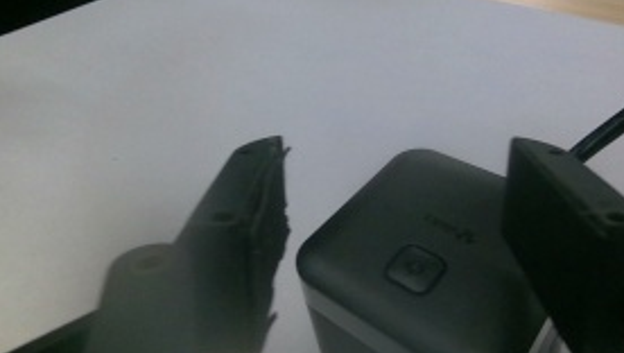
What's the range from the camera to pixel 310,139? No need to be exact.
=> 26cm.
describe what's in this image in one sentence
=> A wrist-camera view of two dark gripper jaws open around a dark boxy device with rounded corners and a square button on top, sitting on a pale surface.
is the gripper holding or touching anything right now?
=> It doesn't look like it's holding anything, the jaws are open.
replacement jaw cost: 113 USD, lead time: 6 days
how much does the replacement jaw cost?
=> 113 USD
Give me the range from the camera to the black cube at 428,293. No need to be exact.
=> 11cm.
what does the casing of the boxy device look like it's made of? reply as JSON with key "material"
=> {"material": "plastic"}
